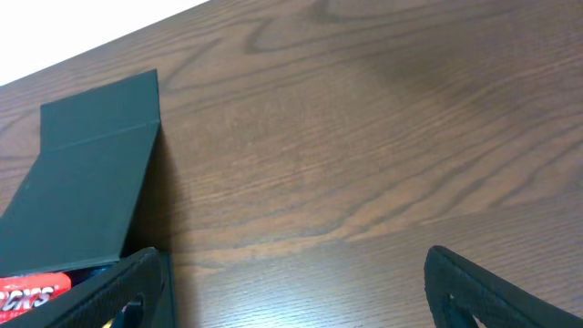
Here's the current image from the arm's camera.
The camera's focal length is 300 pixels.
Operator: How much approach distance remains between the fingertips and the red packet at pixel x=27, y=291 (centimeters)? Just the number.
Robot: 15.0
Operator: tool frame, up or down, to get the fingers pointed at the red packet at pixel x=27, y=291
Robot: down
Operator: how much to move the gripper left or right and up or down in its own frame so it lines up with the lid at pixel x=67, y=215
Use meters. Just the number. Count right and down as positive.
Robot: (-0.251, 0.120)
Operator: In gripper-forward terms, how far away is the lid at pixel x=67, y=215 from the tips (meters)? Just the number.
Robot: 0.202
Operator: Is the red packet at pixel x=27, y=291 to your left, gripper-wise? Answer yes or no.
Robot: yes
